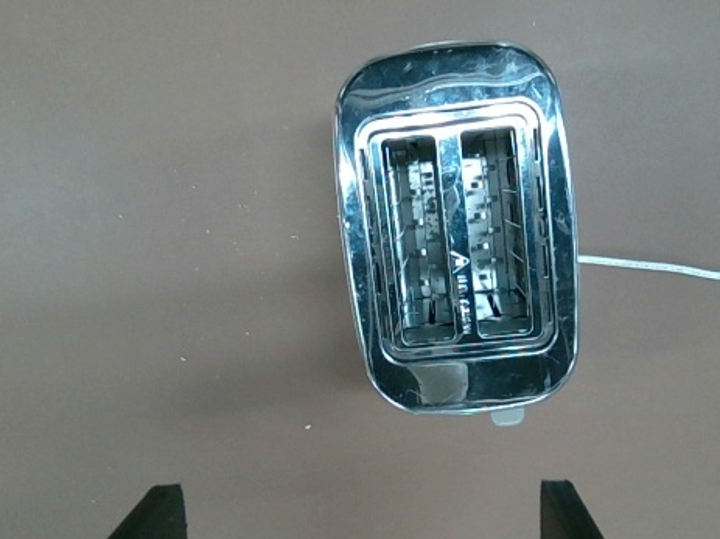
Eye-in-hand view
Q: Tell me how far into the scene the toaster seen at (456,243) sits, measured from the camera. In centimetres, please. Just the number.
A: 40.2
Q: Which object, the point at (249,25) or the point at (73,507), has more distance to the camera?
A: point at (73,507)
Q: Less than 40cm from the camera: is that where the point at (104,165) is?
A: No.
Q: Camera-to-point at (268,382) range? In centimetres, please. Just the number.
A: 61.8
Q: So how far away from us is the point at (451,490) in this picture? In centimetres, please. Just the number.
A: 61.2
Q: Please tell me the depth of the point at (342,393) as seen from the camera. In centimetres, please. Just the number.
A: 61.1
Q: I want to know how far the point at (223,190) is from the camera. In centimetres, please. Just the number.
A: 59.4
